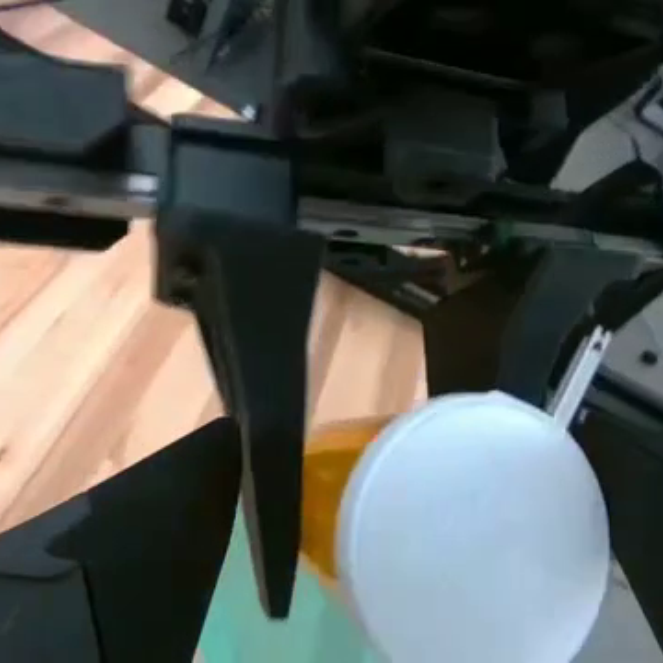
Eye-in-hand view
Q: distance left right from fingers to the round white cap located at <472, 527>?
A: 0.3 inches to the right
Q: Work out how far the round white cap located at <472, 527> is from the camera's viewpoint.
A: Roughly 3.5 inches
